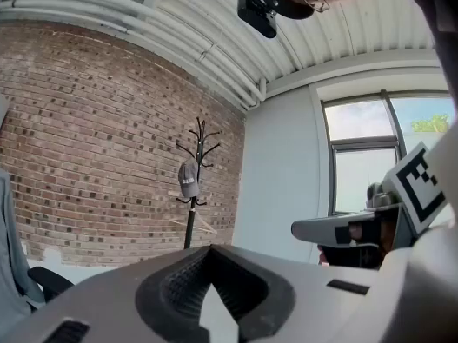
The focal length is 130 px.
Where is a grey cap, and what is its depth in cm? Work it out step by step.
Position in the image: (188, 174)
Opposite edges: (187, 160), (189, 197)
Size in the image = sqrt((189 - 187)^2 + (197 - 160)^2) = 37 px
Physical size ≈ 27.2 cm
Distance = focal length * physical size / size in the image = 130 * 27.2 / 37 = 95.6 cm
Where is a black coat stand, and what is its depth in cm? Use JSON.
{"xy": [202, 138], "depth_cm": 113.5}
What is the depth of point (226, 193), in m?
1.800
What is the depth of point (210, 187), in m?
1.611
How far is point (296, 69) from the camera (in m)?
1.430
